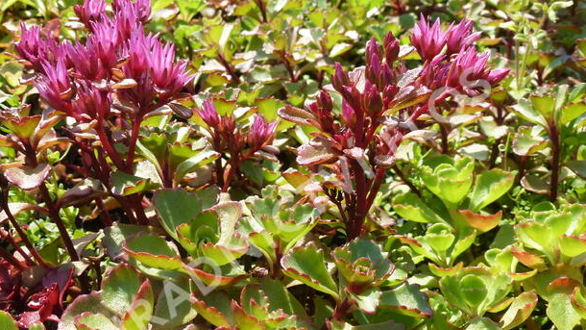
1. What's the distance to the pink flower cluster located at x=107, y=61 from the camera position?
23.9 cm
